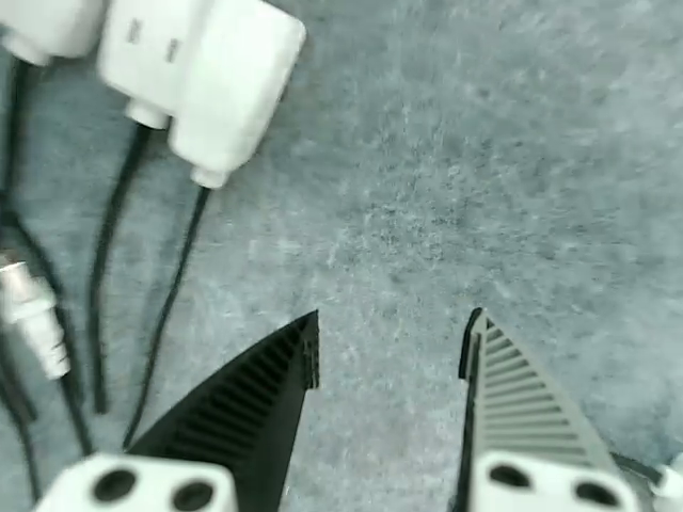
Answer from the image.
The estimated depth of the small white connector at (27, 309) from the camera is 16.8 cm.
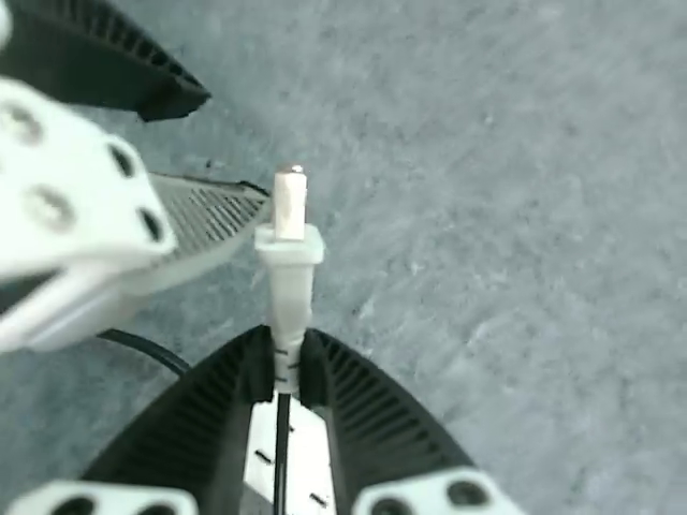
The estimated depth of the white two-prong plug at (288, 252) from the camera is 11.0 cm.
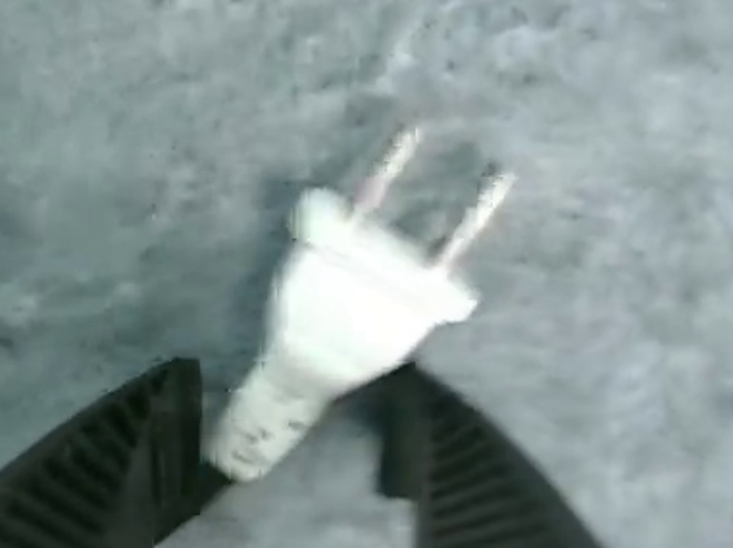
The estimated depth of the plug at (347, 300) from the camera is 11.1 cm.
